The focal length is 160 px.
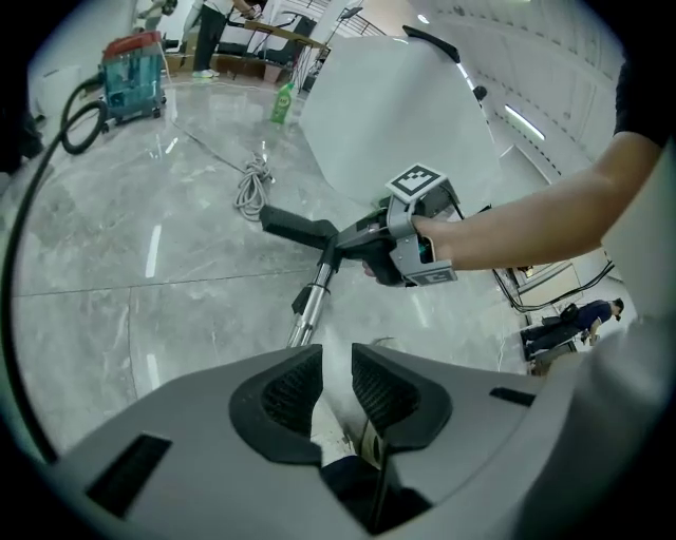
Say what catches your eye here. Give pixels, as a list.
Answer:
- wand [307, 311]

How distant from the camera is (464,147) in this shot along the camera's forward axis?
1.492 feet

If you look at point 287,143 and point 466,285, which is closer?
point 287,143

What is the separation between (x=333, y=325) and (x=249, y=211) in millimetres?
343

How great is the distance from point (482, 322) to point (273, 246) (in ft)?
3.689

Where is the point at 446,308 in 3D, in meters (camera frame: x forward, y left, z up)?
(0.572, -0.450, -0.168)

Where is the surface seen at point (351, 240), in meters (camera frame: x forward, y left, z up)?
(0.239, -0.022, 0.041)

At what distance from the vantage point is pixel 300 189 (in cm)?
49.4

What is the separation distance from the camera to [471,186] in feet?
2.390

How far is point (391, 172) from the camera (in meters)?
0.533

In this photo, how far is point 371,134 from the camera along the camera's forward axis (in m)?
0.399

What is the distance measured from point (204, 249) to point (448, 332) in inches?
31.13

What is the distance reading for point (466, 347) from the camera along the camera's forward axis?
0.531m

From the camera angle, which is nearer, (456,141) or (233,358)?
(233,358)

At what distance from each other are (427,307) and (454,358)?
0.233 metres

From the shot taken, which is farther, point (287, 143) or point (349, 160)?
point (287, 143)

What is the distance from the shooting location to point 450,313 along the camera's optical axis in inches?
22.50

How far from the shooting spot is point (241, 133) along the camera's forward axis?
51.1 cm
